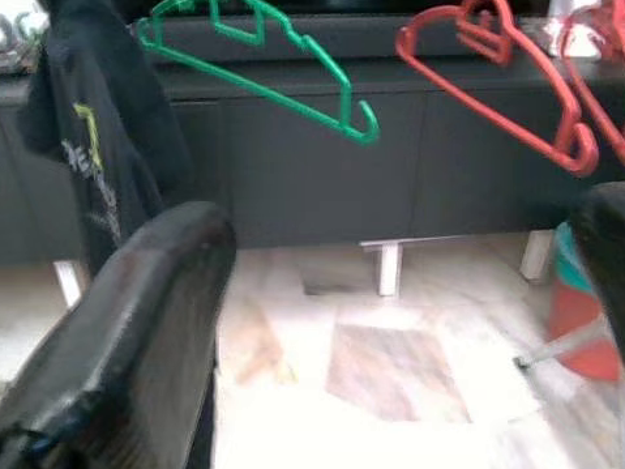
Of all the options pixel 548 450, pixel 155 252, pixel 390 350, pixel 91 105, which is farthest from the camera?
pixel 390 350

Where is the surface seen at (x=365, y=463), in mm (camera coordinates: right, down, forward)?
(94, 398, 913)

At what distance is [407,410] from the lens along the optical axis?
1.005 metres

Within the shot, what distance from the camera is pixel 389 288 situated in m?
1.285

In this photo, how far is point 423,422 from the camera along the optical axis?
0.982m

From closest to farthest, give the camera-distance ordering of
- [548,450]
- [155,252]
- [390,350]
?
[155,252] < [548,450] < [390,350]

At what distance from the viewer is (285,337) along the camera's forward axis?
1.179 metres

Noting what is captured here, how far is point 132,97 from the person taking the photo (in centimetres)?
47.1

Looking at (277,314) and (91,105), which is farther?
(277,314)

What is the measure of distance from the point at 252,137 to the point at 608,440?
0.846 metres

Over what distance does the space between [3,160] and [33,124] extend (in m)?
0.328

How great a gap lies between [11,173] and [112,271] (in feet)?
3.299

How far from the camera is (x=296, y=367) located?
3.616ft

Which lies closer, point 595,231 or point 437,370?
point 595,231

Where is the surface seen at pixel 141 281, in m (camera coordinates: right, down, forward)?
(-0.023, 0.006, 0.070)

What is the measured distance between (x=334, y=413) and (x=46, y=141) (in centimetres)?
68.0

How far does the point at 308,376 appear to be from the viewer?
3.546 ft

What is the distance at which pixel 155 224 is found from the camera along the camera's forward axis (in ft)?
0.284

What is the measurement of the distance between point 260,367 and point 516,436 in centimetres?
51.3

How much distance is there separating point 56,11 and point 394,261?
0.910m

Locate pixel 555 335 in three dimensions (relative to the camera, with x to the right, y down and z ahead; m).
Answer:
(0.517, 0.214, 1.108)

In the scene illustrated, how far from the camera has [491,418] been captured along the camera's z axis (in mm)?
990

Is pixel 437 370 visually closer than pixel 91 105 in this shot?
No
